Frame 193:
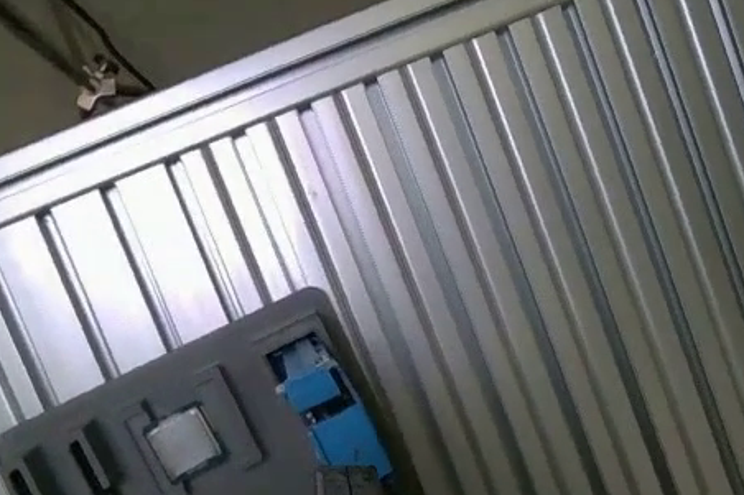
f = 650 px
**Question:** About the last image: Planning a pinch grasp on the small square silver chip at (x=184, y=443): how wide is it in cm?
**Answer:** 3.4

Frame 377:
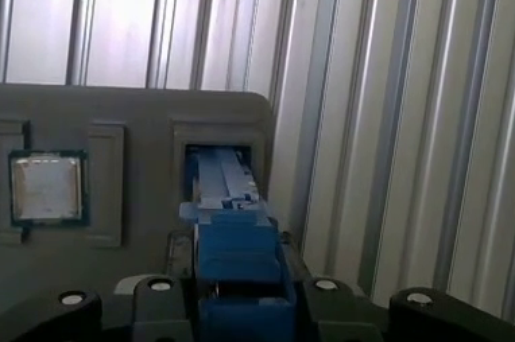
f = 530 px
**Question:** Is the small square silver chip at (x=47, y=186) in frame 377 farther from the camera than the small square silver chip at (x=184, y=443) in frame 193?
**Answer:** No.

